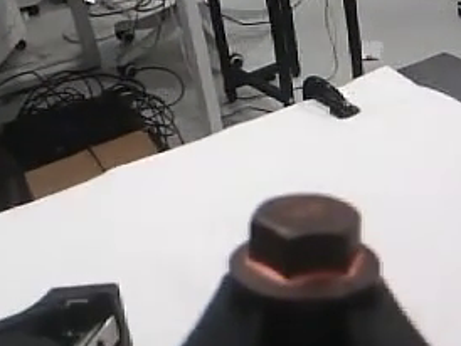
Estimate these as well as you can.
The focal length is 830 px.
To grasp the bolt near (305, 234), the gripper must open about 1.4cm.
